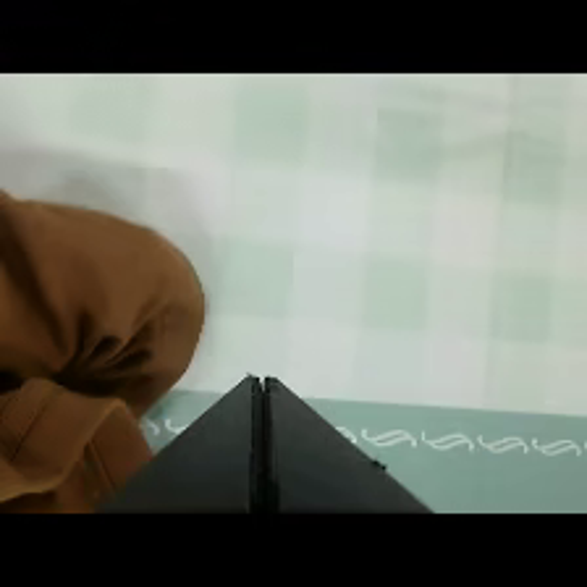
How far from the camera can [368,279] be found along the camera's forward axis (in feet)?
1.102

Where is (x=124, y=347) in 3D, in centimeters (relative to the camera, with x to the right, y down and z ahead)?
(-6.9, 2.0, 29.3)

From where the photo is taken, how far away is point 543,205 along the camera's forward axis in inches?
14.18

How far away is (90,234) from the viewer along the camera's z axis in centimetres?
27.5

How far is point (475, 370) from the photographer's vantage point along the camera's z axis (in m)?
0.349

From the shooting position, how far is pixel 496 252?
0.353m

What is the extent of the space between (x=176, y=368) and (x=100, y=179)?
99 mm

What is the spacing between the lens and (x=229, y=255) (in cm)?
31.9

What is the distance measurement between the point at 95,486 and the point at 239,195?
0.523ft

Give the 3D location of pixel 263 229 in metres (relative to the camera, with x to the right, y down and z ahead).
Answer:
(-0.005, -0.038, 0.324)

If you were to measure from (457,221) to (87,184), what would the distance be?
19.7cm

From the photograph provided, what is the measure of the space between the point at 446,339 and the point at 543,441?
0.084 metres

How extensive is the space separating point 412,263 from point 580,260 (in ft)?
0.346

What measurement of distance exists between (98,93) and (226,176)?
0.073 m

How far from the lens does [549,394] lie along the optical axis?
1.179ft

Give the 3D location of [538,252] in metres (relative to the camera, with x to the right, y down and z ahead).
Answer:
(0.151, -0.029, 0.359)

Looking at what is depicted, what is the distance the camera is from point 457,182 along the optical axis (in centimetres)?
34.8

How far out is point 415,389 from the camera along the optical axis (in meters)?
0.341
